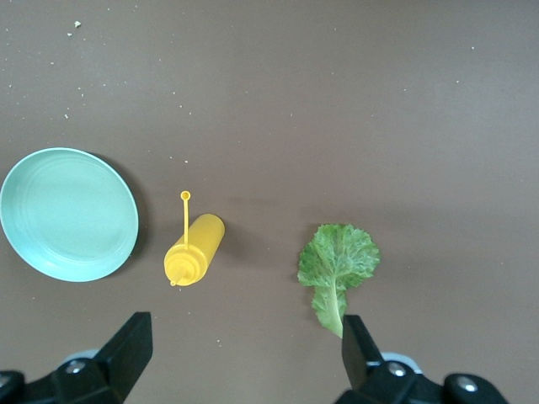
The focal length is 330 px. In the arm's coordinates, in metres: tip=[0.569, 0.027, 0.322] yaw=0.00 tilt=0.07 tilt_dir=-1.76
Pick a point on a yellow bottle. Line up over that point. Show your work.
Yellow bottle: pixel (188, 258)
Going straight down, the gripper lands at: (264, 203)
Error right in the picture ≈ -0.078 m
Error up in the picture ≈ -0.030 m
Picture right, in the arm's axes = (cos(yaw), sin(yaw)) = (cos(0.00), sin(0.00)) = (1.000, 0.000)
Picture up, in the arm's axes = (-sin(yaw), cos(yaw)) = (0.000, 1.000)
Move = error right * picture right + error up * picture up = -0.078 * (1.000, 0.000) + (-0.030) * (0.000, 1.000) = (-0.078, -0.030) m
Target = tip + move = (0.569, 0.027) + (-0.078, -0.030) = (0.491, -0.003) m
Distance to move = sqrt((-0.078)^2 + (-0.030)^2) = 0.084 m
Already lined up (within 0.02 m)? 0.084 >= 0.02, so no
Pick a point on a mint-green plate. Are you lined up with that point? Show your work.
Mint-green plate: pixel (70, 218)
Going straight down, the gripper lands at: (264, 203)
Error right in the picture ≈ -0.293 m
Error up in the picture ≈ -0.017 m
Picture right, in the arm's axes = (cos(yaw), sin(yaw)) = (cos(0.00), sin(0.00)) = (1.000, 0.000)
Picture up, in the arm's axes = (-sin(yaw), cos(yaw)) = (0.000, 1.000)
Move = error right * picture right + error up * picture up = -0.293 * (1.000, 0.000) + (-0.017) * (0.000, 1.000) = (-0.293, -0.017) m
Target = tip + move = (0.569, 0.027) + (-0.293, -0.017) = (0.276, 0.010) m
Distance to move = sqrt((-0.293)^2 + (-0.017)^2) = 0.293 m
Lined up (within 0.02 m)? 0.293 >= 0.02, so no
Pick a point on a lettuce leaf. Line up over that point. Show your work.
Lettuce leaf: pixel (339, 258)
Going straight down, the gripper lands at: (264, 203)
Error right in the picture ≈ 0.109 m
Error up in the picture ≈ -0.081 m
Picture right, in the arm's axes = (cos(yaw), sin(yaw)) = (cos(0.00), sin(0.00)) = (1.000, 0.000)
Picture up, in the arm's axes = (-sin(yaw), cos(yaw)) = (0.000, 1.000)
Move = error right * picture right + error up * picture up = 0.109 * (1.000, 0.000) + (-0.081) * (0.000, 1.000) = (0.109, -0.081) m
Target = tip + move = (0.569, 0.027) + (0.109, -0.081) = (0.678, -0.054) m
Distance to move = sqrt(0.109^2 + (-0.081)^2) = 0.136 m
Already lined up (within 0.02 m)? 0.136 >= 0.02, so no
